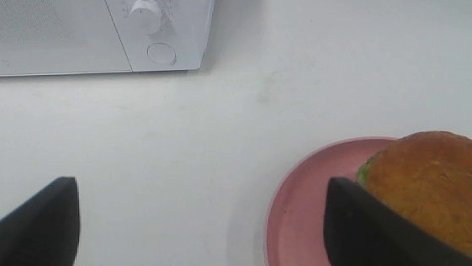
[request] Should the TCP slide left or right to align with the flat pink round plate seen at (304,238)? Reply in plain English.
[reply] With the gripper as reference, the flat pink round plate seen at (304,238) sits to the right.
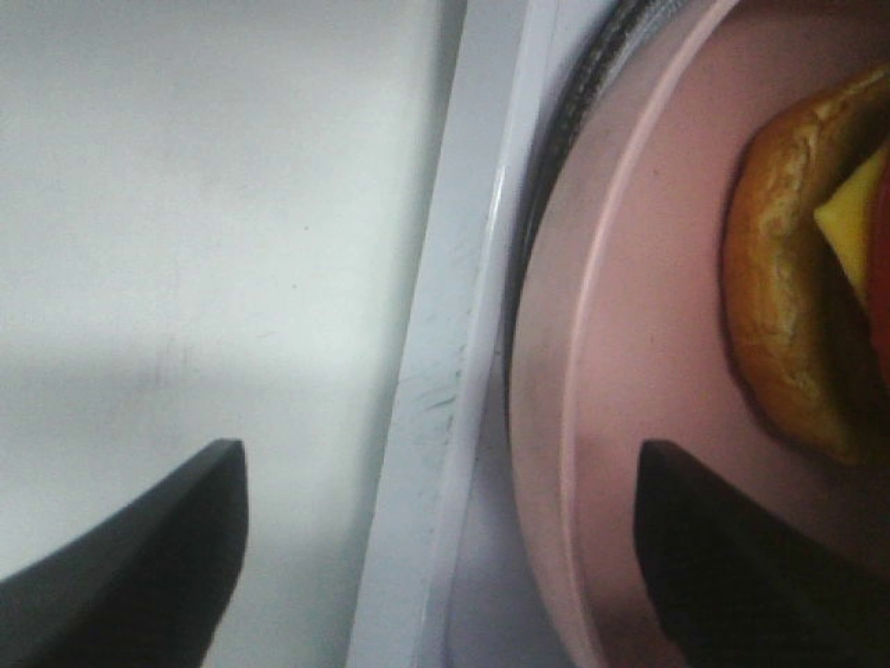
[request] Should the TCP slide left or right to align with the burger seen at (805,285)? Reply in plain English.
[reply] With the gripper as reference, the burger seen at (805,285) sits to the right.
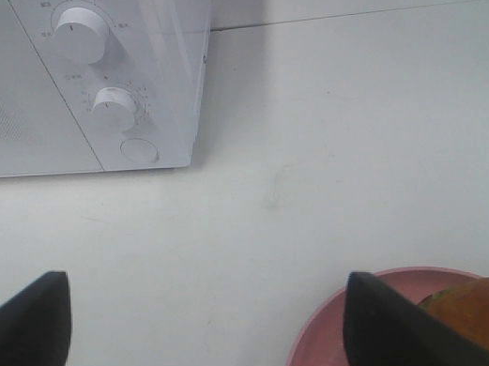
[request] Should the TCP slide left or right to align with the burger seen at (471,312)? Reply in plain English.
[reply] With the gripper as reference, the burger seen at (471,312) sits to the right.
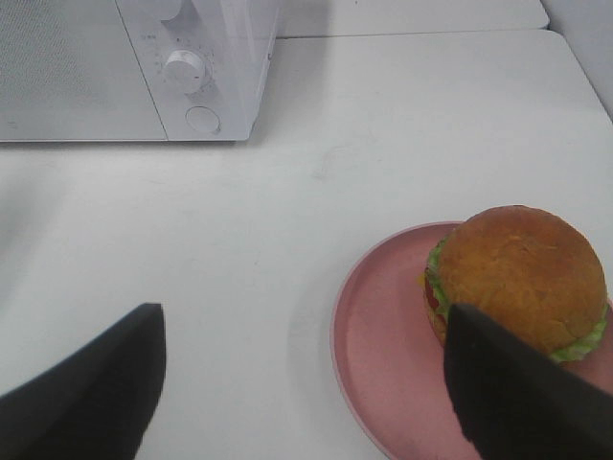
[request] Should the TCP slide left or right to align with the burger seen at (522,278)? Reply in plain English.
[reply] With the gripper as reference, the burger seen at (522,278) sits to the right.
